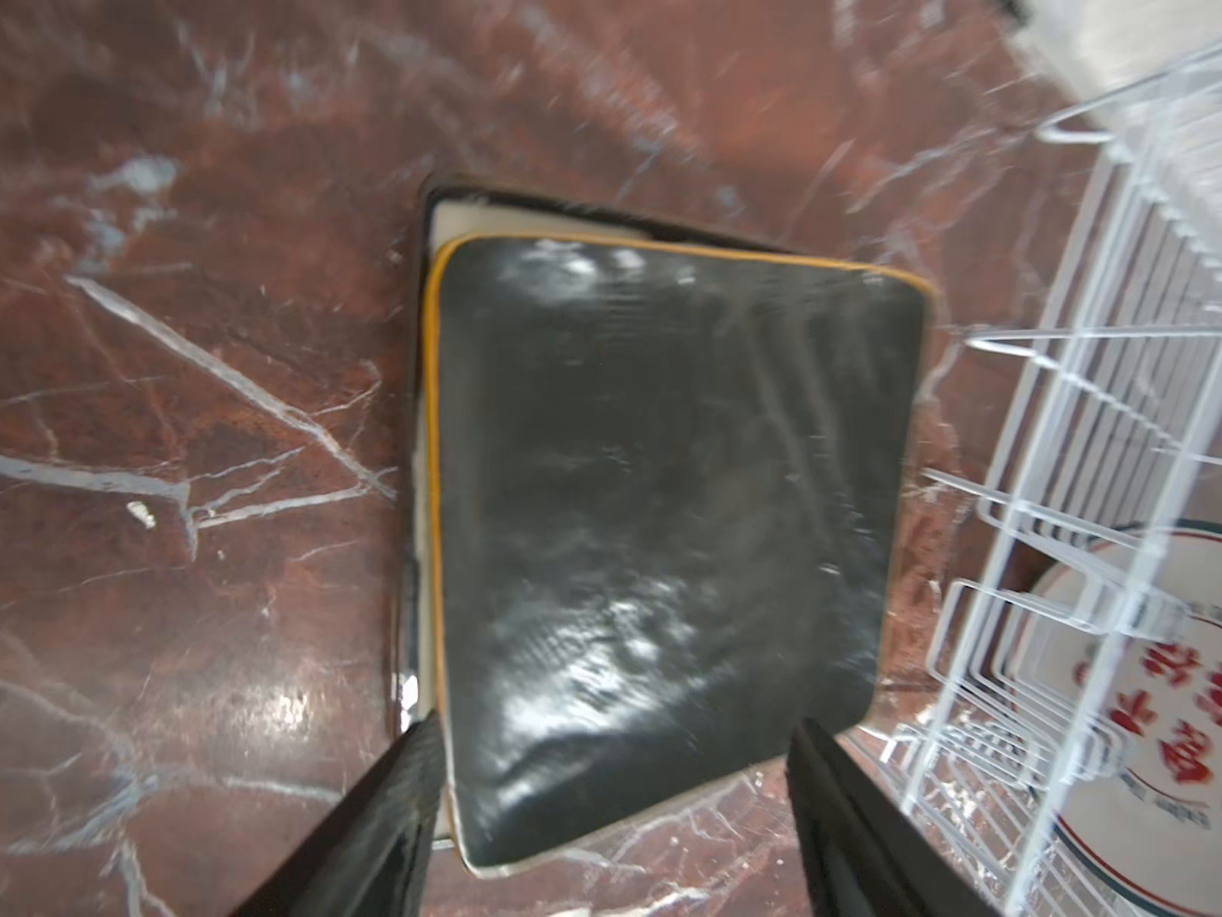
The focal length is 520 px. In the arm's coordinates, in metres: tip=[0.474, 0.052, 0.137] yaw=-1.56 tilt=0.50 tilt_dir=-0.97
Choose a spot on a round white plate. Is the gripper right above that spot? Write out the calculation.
Round white plate: at (1217, 832)
Where the gripper would land: (508, 580)
Error right in the picture ≈ 0.338 m
Error up in the picture ≈ -0.160 m
Picture right, in the arm's axes = (cos(yaw), sin(yaw)) = (cos(-1.56), sin(-1.56)) = (0.011, -1.000)
Picture up, in the arm's axes = (-sin(yaw), cos(yaw)) = (1.000, 0.011)
Move = error right × picture right + error up × picture up = 0.338 × (0.011, -1.000) + (-0.160) × (1.000, 0.011) = (-0.156, -0.340) m
Target = tip + move = (0.474, 0.052) + (-0.156, -0.340) = (0.318, -0.288) m
Length of the move = √((-0.156)² + (-0.340)²) = 0.374 m
Lined up (within 0.02 m)? 0.374 ≥ 0.02, so no
